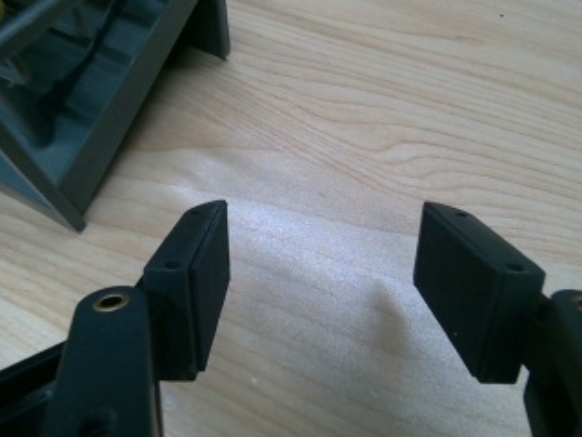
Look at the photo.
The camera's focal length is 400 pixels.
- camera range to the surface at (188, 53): 16.9cm
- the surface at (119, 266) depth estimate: 12.4cm
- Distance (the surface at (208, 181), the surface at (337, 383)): 7.8cm
